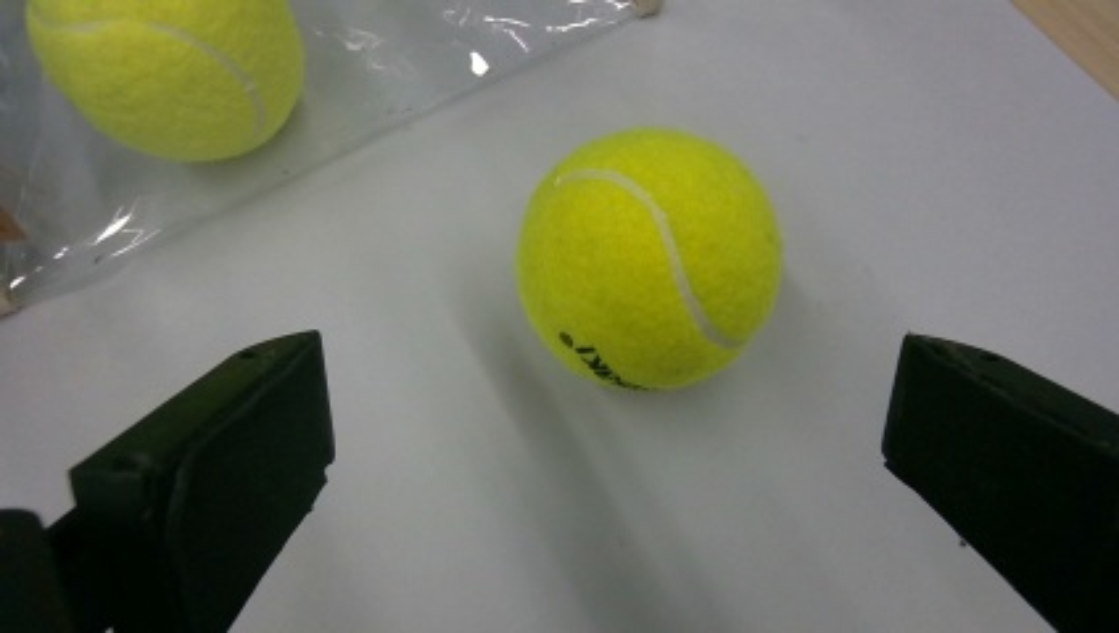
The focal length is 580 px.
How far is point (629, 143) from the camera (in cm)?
13.1
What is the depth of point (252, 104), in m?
0.164
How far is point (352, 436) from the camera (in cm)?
16.7
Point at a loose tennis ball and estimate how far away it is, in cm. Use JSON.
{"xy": [647, 259], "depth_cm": 11.9}
